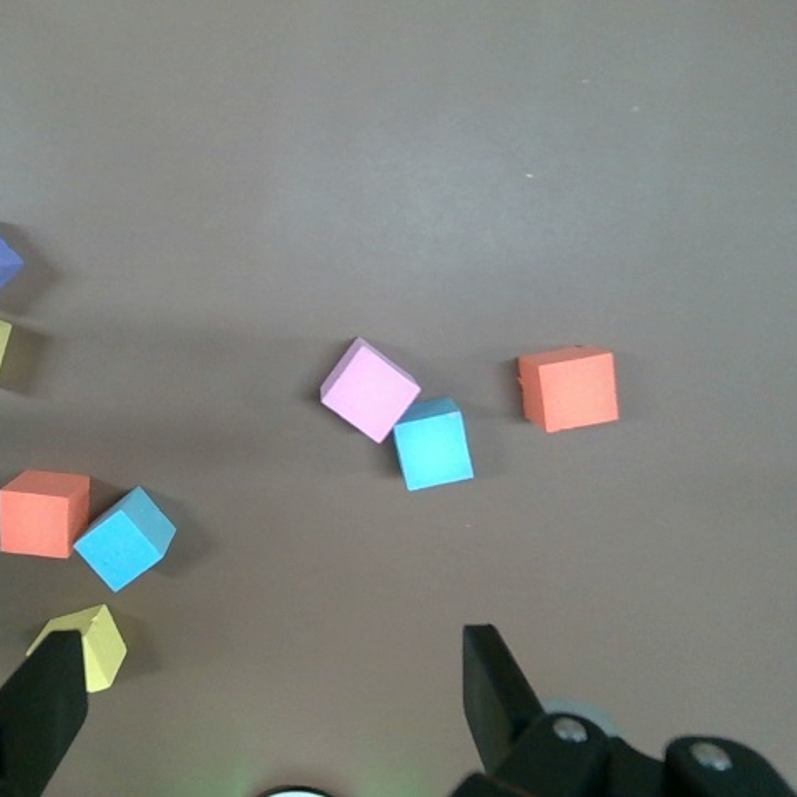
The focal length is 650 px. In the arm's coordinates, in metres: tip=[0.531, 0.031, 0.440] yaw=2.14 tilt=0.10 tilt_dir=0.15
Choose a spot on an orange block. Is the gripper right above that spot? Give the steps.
Orange block: at (567, 382)
Where the gripper would land: (320, 366)
Offset right in the picture ≈ 0.207 m
Offset up in the picture ≈ -0.004 m
Picture right, in the arm's axes = (cos(yaw), sin(yaw)) = (cos(2.14), sin(2.14)) = (-0.539, 0.842)
Picture up, in the arm's axes = (-sin(yaw), cos(yaw)) = (-0.842, -0.539)
Move = offset right * picture right + offset up * picture up = 0.207 * (-0.539, 0.842) + (-0.004) * (-0.842, -0.539) = (-0.108, 0.176) m
New position = tip + move = (0.531, 0.031) + (-0.108, 0.176) = (0.423, 0.207) m
Distance to move = sqrt((-0.108)^2 + 0.176^2) = 0.206 m
Lined up (within 0.02 m)? 0.206 >= 0.02, so no
